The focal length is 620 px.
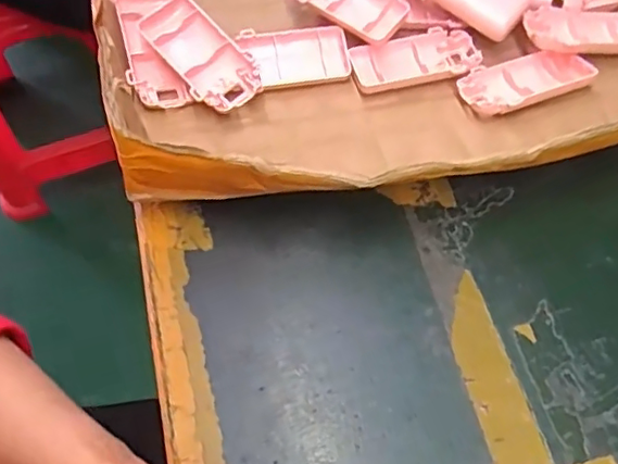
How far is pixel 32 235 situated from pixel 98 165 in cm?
25.5

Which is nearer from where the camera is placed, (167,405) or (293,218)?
(167,405)

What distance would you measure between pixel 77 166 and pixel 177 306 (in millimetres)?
851

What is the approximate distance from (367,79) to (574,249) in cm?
18.8

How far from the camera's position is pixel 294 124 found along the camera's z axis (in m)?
0.449

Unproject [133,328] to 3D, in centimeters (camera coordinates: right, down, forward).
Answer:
(-37.8, 20.8, 134.9)

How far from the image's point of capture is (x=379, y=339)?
373 mm

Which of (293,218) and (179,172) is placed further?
(293,218)

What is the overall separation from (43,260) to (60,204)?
0.146m

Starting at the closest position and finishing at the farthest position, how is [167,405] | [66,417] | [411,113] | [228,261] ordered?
1. [66,417]
2. [167,405]
3. [228,261]
4. [411,113]

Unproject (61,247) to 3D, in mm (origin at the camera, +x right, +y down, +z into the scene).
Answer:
(-507, 31, 1289)

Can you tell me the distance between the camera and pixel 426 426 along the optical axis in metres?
0.349

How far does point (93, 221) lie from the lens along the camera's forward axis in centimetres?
124.3

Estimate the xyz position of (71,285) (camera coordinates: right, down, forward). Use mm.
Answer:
(-500, 112, 1325)

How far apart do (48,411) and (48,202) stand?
1.046m

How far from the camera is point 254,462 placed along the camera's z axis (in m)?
0.340

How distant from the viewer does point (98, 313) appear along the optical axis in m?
1.339

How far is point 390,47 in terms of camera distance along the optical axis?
0.469 meters

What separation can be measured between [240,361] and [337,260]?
88mm

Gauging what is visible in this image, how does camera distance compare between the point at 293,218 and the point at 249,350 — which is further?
the point at 293,218

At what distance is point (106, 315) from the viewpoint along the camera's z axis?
1341 mm

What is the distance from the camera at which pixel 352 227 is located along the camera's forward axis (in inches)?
16.18

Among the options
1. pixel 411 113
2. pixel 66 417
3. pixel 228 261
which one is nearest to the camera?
pixel 66 417
